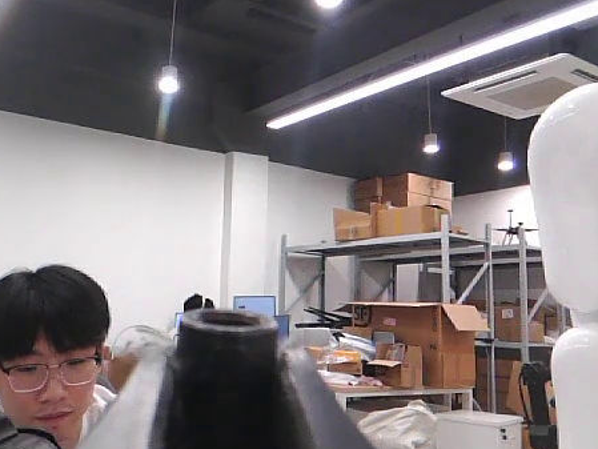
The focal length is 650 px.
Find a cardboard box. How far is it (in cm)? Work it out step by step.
Location: (352, 224)
Edge pixels: (334, 224), (372, 224)
Apparent size = 372 - 334 = 38 px
Physical size: about 28.8 cm
Depth = focal length * physical size / apparent size = 650 * 28.8 / 38 = 492.6 cm
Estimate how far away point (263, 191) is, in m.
4.852
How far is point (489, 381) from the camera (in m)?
4.104
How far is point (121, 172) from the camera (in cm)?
429.8
